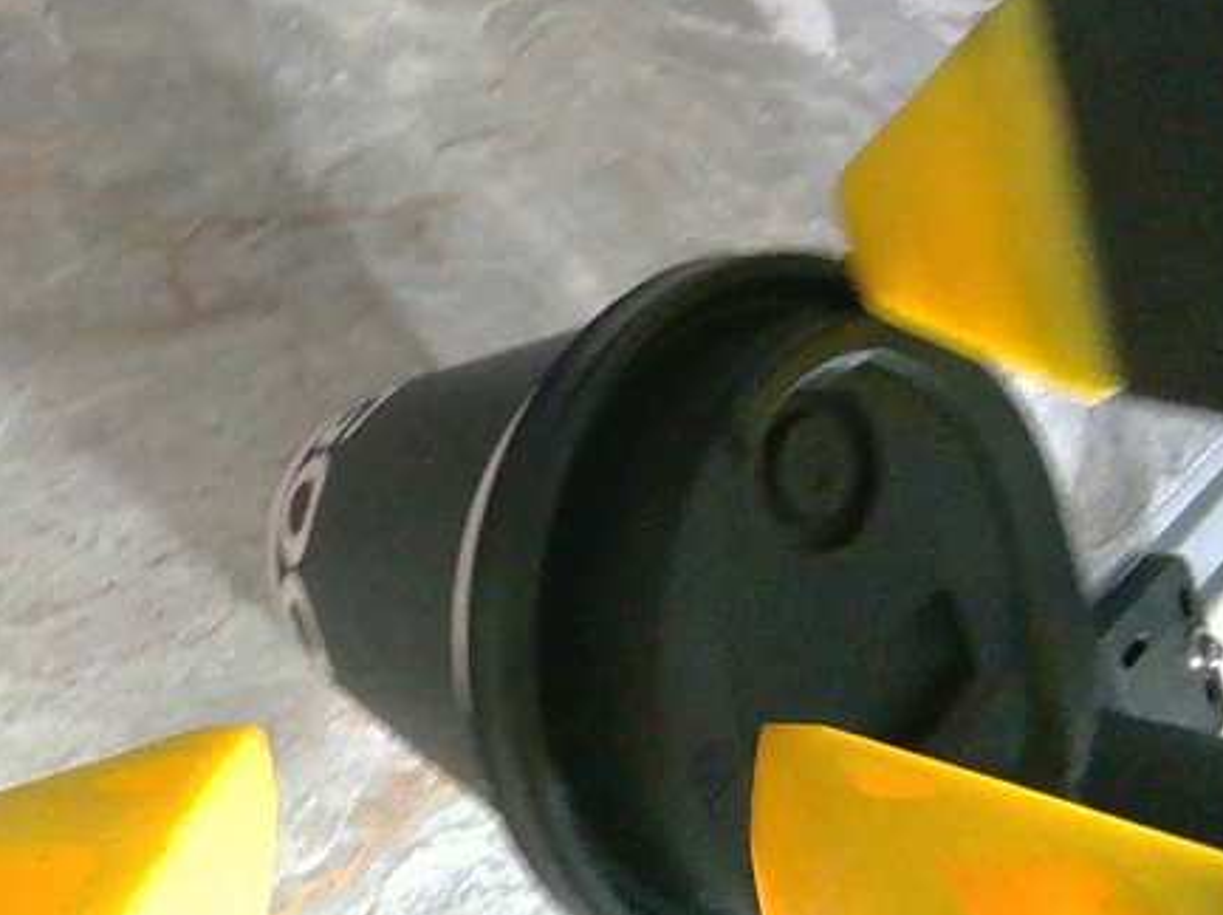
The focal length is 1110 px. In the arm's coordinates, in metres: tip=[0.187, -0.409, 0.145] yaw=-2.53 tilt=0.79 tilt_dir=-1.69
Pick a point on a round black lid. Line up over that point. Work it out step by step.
Round black lid: at (795, 600)
Going straight down, the gripper lands at: (120, 637)
Error right in the picture ≈ 0.037 m
Error up in the picture ≈ 0.013 m
Picture right, in the arm's axes = (cos(yaw), sin(yaw)) = (cos(-2.53), sin(-2.53)) = (-0.819, -0.574)
Picture up, in the arm's axes = (-sin(yaw), cos(yaw)) = (0.574, -0.819)
Move = error right × picture right + error up × picture up = 0.037 × (-0.819, -0.574) + 0.013 × (0.574, -0.819) = (-0.023, -0.032) m
New position = tip + move = (0.187, -0.409) + (-0.023, -0.032) = (0.164, -0.441) m
Length of the move = √((-0.023)² + (-0.032)²) = 0.039 m
Lined up before the move (within 0.02 m)? 0.039 ≥ 0.02, so no
